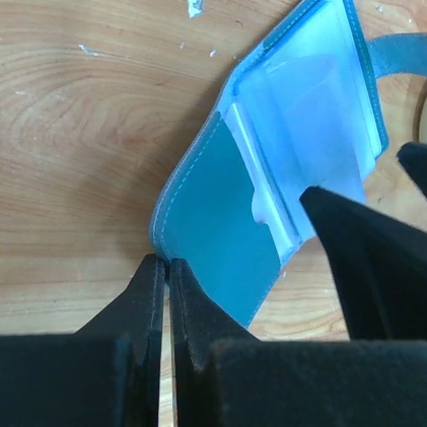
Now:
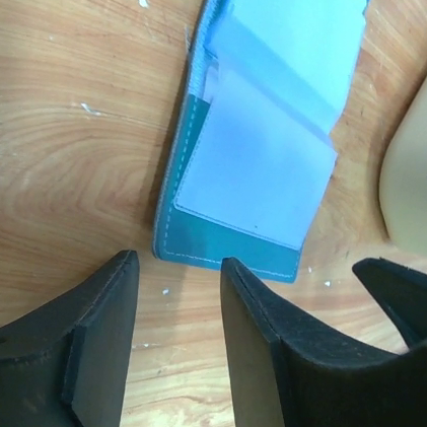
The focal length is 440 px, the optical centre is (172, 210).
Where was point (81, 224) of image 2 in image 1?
[84, 157]
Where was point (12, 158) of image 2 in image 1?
[15, 96]
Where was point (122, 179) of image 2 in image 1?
[122, 116]
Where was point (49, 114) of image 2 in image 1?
[47, 54]
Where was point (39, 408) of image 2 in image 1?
on the gripper
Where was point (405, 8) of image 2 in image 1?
out of view
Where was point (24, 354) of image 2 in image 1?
on the gripper
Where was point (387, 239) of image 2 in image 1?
out of view
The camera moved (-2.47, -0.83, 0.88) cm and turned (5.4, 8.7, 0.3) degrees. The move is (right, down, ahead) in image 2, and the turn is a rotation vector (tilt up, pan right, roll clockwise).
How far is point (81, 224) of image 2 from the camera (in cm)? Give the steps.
Same point in image 1: (84, 157)
Lens distortion: small
With the camera's turn undone = (84, 157) rotated by (-5.4, -8.7, -0.3) degrees = (12, 198)
Shift in x = 12 - 81 = -69 px
Pixels from centre = 12 - 172 = -160 px
Depth = (focal length * move right - pixels from centre * move ahead) / shift = (440 * (-2.47) - (-160) * 0.88) / (-69) = (-1086.8 - (-140.8)) / (-69) = -946 / (-69) = 13.7 cm
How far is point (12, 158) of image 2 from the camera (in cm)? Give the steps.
Same point in image 1: (15, 96)
Lens distortion: small
With the camera's turn undone = (15, 96) rotated by (-5.4, -8.7, -0.3) degrees = (-62, 134)
Shift in x = -62 - 12 = -74 px
Pixels from centre = -62 - 172 = -234 px
Depth = (focal length * move right - pixels from centre * move ahead) / shift = (440 * (-2.47) - (-234) * 0.88) / (-74) = (-1086.8 - (-205.92)) / (-74) = -880.88 / (-74) = 11.9 cm
